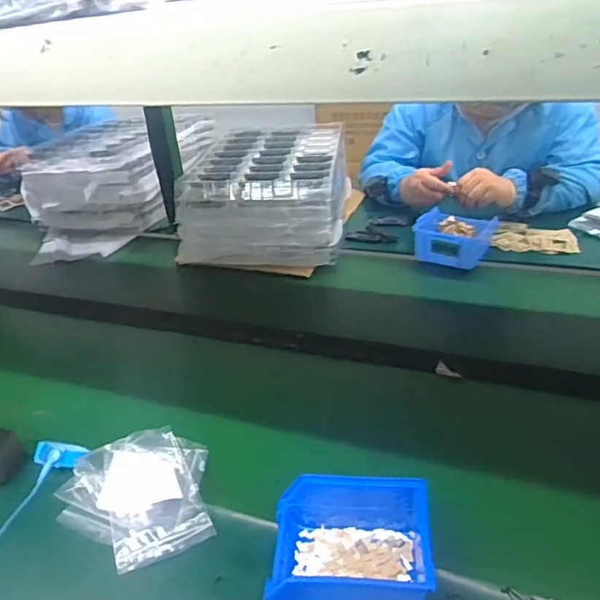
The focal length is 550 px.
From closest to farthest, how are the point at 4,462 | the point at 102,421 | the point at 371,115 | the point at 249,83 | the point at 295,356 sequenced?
the point at 249,83 → the point at 4,462 → the point at 102,421 → the point at 295,356 → the point at 371,115

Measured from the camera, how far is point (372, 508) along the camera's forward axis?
536mm

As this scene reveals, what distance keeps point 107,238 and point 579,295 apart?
0.98 m

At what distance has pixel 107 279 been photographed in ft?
3.84

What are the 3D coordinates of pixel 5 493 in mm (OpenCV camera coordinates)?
(-330, 217, 602)

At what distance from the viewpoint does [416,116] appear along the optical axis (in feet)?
4.25

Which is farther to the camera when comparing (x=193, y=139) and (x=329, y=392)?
(x=193, y=139)

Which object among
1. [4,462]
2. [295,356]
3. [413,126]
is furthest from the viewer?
[413,126]

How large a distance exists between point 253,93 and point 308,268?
69.4cm

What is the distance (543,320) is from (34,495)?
76.0cm

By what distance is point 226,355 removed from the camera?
866 millimetres

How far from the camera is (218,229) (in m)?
1.02

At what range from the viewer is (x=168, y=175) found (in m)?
1.14

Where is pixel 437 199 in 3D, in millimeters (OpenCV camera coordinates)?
(272, -199, 1107)

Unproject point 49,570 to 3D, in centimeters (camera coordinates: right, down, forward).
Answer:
(-25.5, 27.5, 54.5)

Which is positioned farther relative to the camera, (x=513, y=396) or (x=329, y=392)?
(x=329, y=392)

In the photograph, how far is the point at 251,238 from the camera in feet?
3.35

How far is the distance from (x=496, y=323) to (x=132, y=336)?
0.62m

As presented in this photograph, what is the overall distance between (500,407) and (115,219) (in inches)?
35.46

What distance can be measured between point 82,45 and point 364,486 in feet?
1.42

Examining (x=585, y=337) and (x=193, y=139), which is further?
(x=193, y=139)

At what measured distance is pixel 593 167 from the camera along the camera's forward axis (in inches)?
44.86

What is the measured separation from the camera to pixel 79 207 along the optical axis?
4.020ft
